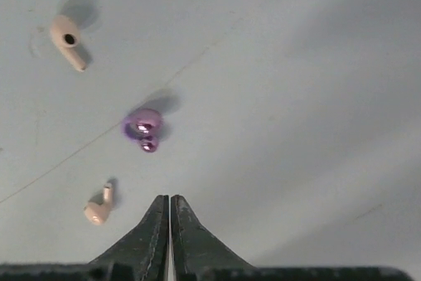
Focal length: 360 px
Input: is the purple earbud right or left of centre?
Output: left
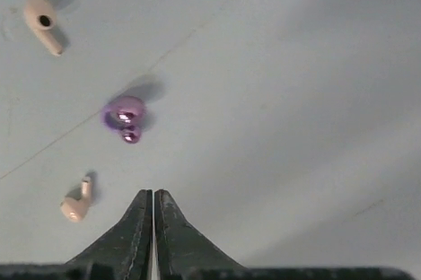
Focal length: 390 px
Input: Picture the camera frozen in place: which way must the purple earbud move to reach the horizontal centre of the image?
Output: right
